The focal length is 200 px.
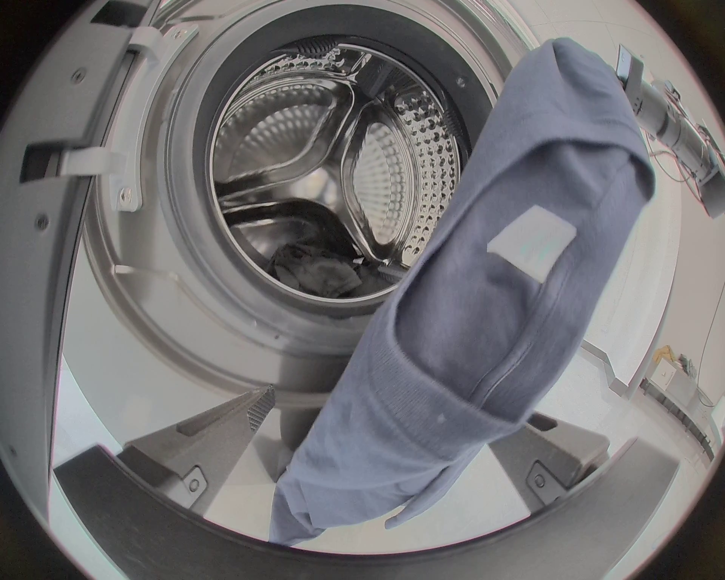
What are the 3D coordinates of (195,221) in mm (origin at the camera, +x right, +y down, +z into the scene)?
(-98, -40, 90)

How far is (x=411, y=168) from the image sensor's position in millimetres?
417

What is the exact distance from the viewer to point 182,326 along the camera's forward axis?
0.338ft

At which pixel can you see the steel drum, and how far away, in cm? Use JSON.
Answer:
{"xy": [302, 150], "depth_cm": 31.7}

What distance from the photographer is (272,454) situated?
0.600 feet

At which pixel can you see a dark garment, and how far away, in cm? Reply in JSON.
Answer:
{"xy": [316, 272], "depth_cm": 26.3}

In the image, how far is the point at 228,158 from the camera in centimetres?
28.1

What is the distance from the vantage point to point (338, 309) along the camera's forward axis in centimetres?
21.8

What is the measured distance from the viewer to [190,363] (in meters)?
0.11

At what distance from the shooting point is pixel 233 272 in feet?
0.37

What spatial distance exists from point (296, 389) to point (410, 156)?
500 mm

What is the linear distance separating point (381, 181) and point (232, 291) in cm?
41.7

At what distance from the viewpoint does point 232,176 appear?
0.975 ft

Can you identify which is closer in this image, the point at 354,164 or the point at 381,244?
the point at 354,164

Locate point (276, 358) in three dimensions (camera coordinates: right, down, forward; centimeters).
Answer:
(-6.8, 5.5, 14.2)

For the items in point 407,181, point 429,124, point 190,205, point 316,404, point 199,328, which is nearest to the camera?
point 190,205

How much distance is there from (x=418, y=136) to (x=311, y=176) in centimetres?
25.4

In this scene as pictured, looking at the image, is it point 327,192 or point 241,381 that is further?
point 327,192

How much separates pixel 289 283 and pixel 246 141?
0.997ft
